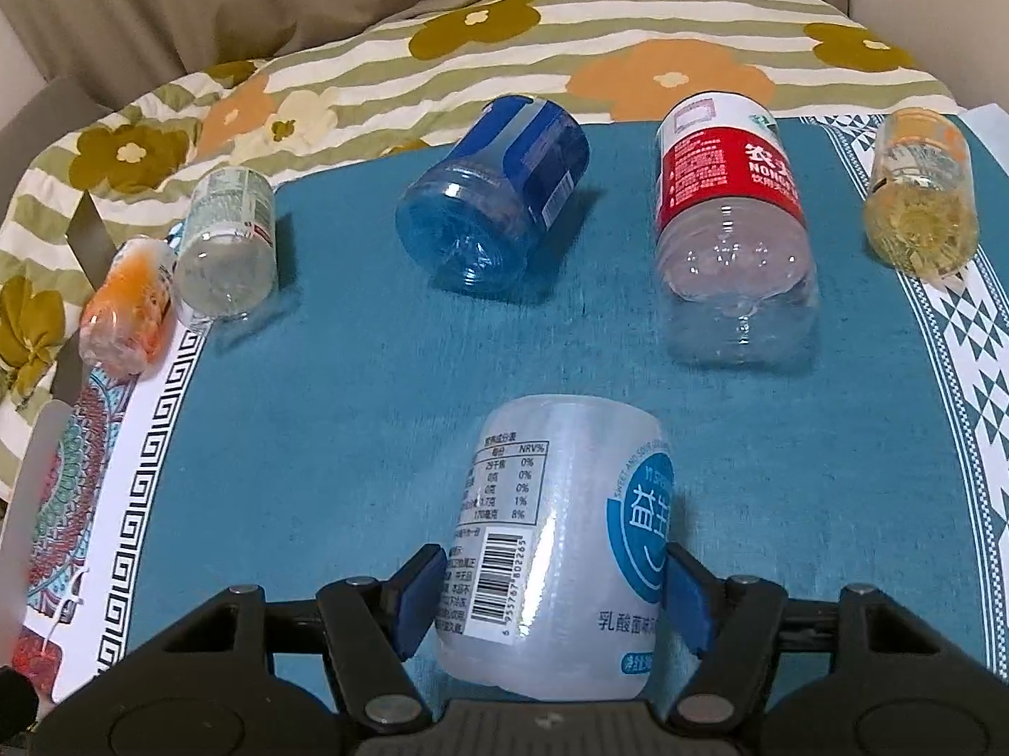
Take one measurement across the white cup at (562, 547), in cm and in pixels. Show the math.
True span ≈ 5.2 cm
Edges: (454, 530), (664, 563)
Apparent span = sqrt((664 - 454)^2 + (563 - 530)^2) = 213 px
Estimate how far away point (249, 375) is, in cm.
25.3
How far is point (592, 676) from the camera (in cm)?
10.7
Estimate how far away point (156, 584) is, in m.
0.209
